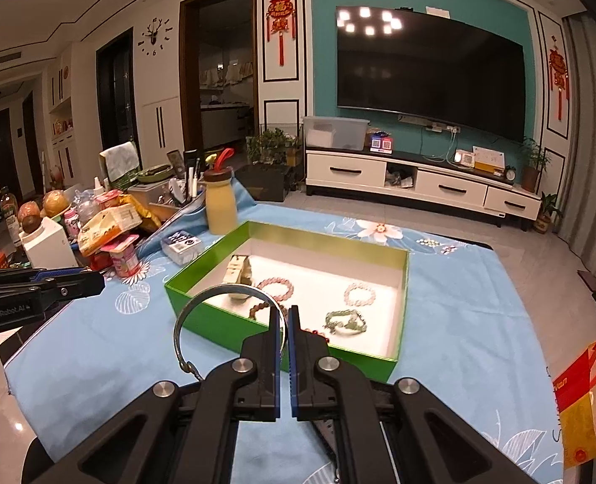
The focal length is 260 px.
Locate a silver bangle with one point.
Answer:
[188,323]

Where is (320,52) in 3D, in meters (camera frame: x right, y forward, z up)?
(0.206, 1.709, 1.567)

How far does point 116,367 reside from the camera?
0.242 meters

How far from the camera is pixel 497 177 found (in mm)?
1547

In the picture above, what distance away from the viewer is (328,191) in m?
2.035

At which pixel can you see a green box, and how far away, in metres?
[222,329], 0.273 metres

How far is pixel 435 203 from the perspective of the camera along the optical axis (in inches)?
69.24

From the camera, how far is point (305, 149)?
202.7 cm

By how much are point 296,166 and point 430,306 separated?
6.179 ft

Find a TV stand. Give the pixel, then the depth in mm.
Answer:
[419, 181], 1722 mm

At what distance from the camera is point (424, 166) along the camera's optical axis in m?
1.655

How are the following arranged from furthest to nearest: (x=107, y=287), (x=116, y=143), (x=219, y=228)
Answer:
(x=116, y=143) → (x=219, y=228) → (x=107, y=287)

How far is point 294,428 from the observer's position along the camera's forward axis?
0.673 ft

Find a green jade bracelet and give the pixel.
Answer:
(345, 322)

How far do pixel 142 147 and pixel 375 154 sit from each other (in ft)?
8.811

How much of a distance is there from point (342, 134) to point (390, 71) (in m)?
0.702

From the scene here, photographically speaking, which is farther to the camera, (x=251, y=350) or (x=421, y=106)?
(x=421, y=106)

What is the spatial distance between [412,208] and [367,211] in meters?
0.413

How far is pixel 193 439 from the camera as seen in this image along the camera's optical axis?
4.5 cm

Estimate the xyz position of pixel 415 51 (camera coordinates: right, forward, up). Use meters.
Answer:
(0.946, 1.453, 1.496)

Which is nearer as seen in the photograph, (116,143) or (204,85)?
(116,143)
